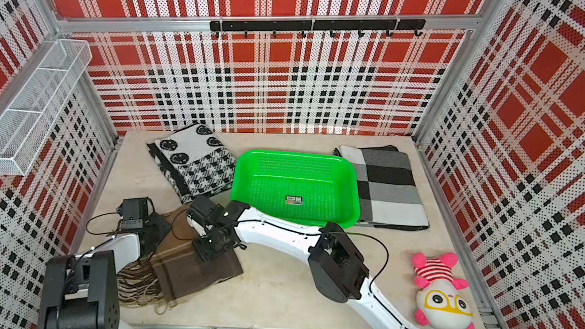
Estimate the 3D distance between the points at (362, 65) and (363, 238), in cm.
69.4
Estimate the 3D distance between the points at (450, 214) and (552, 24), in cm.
59.5
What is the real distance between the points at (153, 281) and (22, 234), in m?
0.34
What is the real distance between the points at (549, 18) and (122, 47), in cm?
109.6
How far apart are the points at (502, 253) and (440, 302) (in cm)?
26.1
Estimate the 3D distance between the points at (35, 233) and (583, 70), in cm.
130.4
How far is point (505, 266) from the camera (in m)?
0.86
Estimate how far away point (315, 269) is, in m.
0.56
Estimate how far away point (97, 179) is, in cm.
117.1
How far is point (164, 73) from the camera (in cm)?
106.9
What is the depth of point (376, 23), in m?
0.91
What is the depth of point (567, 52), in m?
0.69
